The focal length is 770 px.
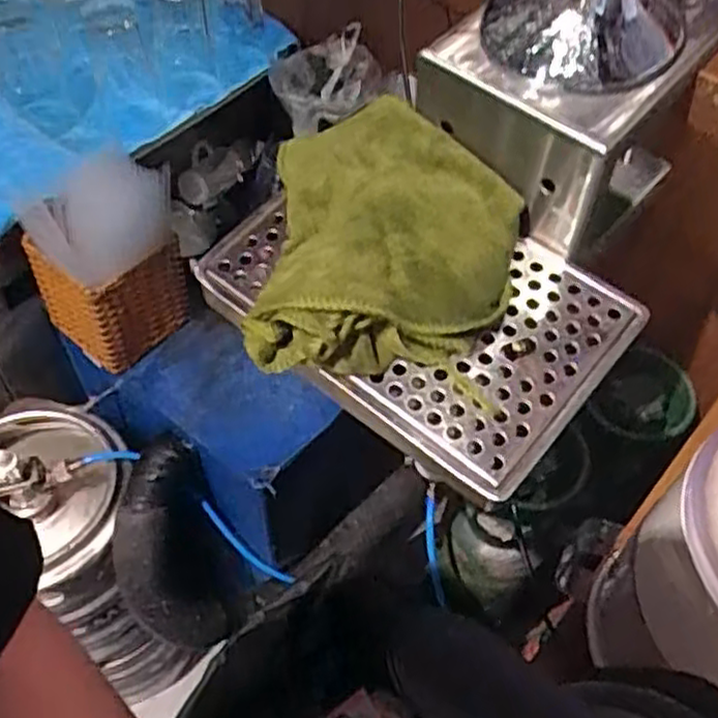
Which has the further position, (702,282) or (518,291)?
(702,282)

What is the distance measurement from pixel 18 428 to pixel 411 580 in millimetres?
543

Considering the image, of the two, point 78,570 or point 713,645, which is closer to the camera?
point 713,645

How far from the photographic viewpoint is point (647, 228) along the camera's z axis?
79.5 centimetres

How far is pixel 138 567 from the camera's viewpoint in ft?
2.786

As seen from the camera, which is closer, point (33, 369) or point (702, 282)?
point (702, 282)

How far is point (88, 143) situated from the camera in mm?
853

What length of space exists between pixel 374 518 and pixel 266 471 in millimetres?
283

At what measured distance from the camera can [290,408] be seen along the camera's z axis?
33.75 inches

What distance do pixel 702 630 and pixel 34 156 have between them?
0.785 metres

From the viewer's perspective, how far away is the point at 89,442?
981mm

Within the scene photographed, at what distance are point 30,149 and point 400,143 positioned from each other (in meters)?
0.553

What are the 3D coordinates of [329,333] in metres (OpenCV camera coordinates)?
(-0.016, -0.014, 0.410)

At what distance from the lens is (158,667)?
1.143 m

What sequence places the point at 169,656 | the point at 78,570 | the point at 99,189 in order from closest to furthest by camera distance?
the point at 99,189
the point at 78,570
the point at 169,656

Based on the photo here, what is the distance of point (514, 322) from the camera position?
0.454 m

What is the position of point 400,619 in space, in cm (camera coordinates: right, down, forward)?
(5.8, 35.8, 105.4)

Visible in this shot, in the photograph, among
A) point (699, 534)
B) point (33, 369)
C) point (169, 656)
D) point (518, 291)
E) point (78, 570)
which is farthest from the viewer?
point (169, 656)

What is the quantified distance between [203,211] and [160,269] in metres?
0.166

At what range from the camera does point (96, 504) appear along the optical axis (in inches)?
34.71

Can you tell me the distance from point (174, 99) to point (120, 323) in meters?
0.251

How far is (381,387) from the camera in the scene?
43.7 centimetres

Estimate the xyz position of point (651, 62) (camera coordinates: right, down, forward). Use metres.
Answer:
(0.161, -0.163, 0.421)
